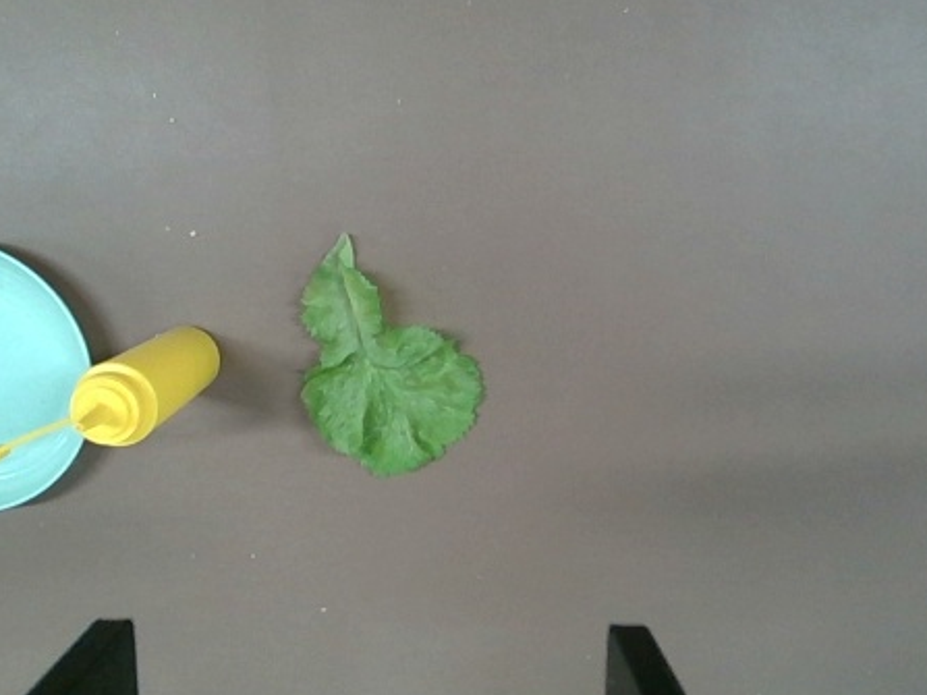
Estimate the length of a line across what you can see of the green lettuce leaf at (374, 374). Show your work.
True size ≈ 14.3 cm
Edges: (303, 305), (447, 446)
Apparent size = √((447 − 303)² + (446 − 305)²) = 202 px
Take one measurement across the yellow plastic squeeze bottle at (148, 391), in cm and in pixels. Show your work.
True size ≈ 4.4 cm
Edges: (128, 352), (163, 420)
Apparent size = √((163 − 128)² + (420 − 352)²) = 76 px
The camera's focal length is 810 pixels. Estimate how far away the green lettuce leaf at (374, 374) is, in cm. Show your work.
Depth = focal length × true size ÷ apparent size = 810 × 14.3 ÷ 202 = 57.3 cm
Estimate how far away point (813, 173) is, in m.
0.54
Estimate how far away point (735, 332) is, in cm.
55.9
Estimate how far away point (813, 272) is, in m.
0.55
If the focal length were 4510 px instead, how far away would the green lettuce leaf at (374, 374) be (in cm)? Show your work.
Depth = focal length × true size ÷ apparent size = 4510 × 14.3 ÷ 202 = 319.3 cm
